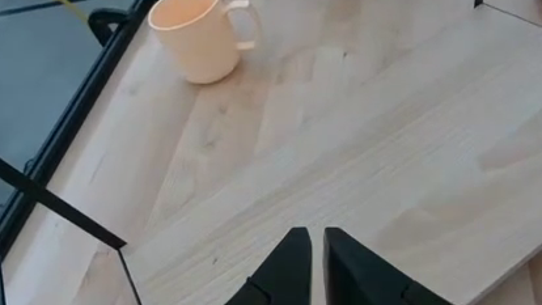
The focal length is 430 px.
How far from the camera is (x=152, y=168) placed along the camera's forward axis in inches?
18.11

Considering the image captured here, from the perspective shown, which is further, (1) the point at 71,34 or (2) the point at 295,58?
(1) the point at 71,34

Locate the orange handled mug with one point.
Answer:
(199, 30)

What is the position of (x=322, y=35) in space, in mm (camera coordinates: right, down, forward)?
(63, -141, 523)

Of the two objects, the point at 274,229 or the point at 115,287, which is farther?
the point at 115,287

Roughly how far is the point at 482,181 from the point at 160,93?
39.3 cm

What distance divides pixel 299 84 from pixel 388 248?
248 millimetres

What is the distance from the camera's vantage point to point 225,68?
20.25 inches

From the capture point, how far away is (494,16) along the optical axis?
39.2cm

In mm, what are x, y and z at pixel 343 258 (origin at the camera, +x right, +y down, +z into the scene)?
(15, 21, 84)

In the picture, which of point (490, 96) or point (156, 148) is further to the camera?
point (156, 148)

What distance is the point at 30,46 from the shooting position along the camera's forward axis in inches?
108.16

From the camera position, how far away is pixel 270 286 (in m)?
0.071

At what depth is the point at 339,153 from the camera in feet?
1.124

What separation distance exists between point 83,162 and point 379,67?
1.163 ft

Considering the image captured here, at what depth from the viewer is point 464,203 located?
28.4 centimetres

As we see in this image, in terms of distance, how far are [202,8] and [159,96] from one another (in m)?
0.121

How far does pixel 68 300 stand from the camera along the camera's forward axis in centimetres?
38.1
